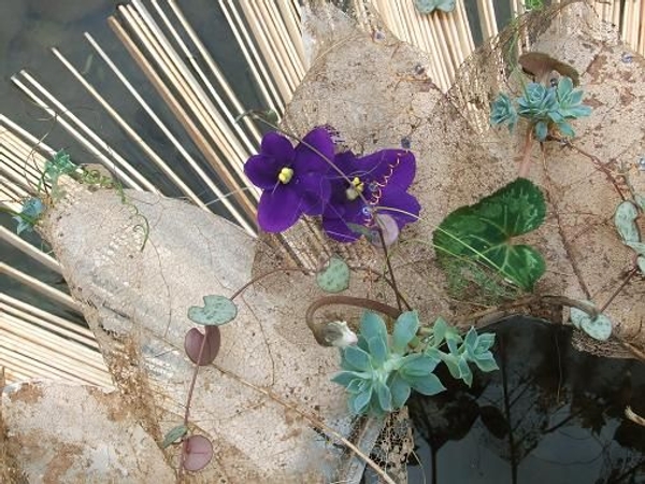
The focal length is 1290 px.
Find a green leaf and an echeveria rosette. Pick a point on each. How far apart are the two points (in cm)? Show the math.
Green leaf: pixel (497, 232), depth ≈ 48.8 cm
Echeveria rosette: pixel (386, 366), depth ≈ 45.3 cm
Gap across the image ≈ 6.4 cm
Depth gap = 48.8 - 45.3 = 3.5 cm
Total distance = √(gap across the image² + depth gap²) = √(6.4² + 3.5²) = 7.3 cm
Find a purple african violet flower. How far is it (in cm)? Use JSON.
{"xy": [291, 178], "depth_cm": 48.9}
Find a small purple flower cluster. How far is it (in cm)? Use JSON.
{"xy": [332, 186], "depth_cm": 48.7}
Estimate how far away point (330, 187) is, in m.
0.485
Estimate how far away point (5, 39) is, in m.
0.682
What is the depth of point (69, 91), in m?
0.671
